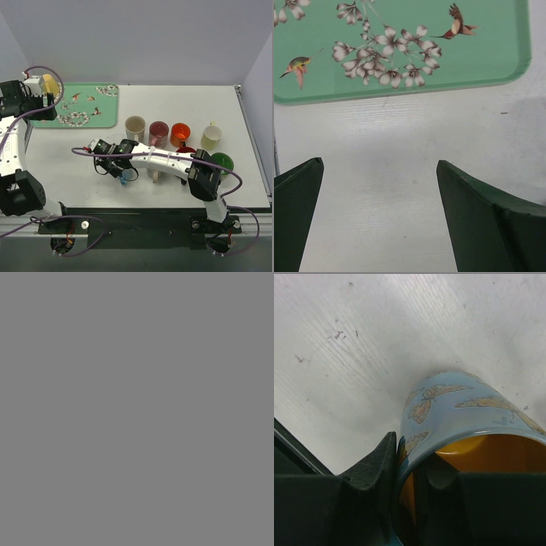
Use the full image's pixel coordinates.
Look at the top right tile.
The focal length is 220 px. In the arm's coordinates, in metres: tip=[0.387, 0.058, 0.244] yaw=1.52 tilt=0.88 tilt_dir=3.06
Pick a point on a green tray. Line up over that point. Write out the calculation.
Green tray: at (387, 57)
Going straight down, the gripper lands at: (380, 148)
Error right in the image ≈ 0.012 m
Error up in the image ≈ 0.150 m
Image right, in the arm's axes = (cos(yaw), sin(yaw)) = (cos(1.52), sin(1.52)) = (0.051, 0.999)
Image up, in the arm's axes = (-sin(yaw), cos(yaw)) = (-0.999, 0.051)
Move = error right × image right + error up × image up = 0.012 × (0.051, 0.999) + 0.150 × (-0.999, 0.051) = (-0.149, 0.020) m
New position = tip + move = (0.387, 0.058) + (-0.149, 0.020) = (0.238, 0.078) m
Distance to move = √((-0.149)² + 0.020²) = 0.150 m
Lined up before moving (within 0.02 m)? 0.150 ≥ 0.02, so no
